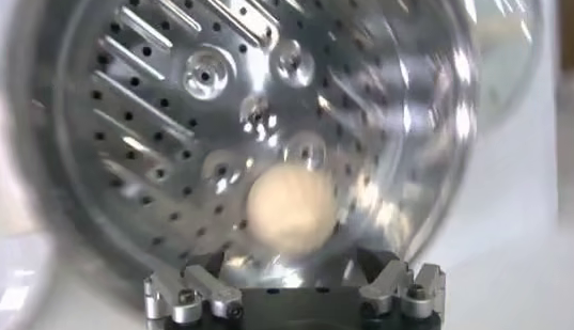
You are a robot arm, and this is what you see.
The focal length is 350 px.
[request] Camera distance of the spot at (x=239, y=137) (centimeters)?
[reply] About 27.4 centimeters
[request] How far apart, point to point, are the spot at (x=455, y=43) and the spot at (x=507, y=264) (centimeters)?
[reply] About 45.4 centimeters
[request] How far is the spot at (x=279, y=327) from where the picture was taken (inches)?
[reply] About 5.2 inches
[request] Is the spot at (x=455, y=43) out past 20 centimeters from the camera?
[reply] Yes
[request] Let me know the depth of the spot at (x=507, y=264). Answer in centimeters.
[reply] About 56.0 centimeters
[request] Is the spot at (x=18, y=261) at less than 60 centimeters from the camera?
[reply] Yes
